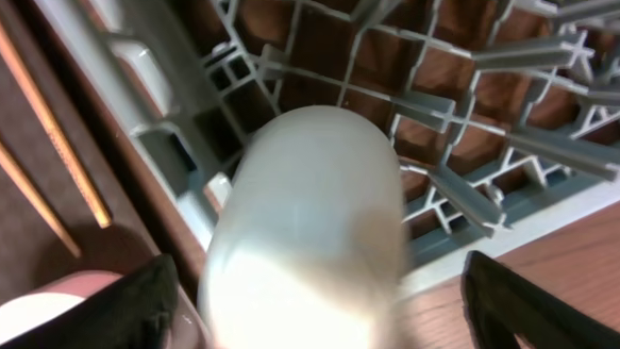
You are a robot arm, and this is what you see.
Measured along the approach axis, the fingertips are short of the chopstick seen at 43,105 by 14.5 cm.
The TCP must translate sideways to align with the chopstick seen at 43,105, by 17.8 cm to the left.
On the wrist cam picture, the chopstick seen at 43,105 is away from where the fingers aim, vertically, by 0.8 cm up.
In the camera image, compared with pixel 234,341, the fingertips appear higher.
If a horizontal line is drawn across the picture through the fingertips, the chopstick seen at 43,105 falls above it.
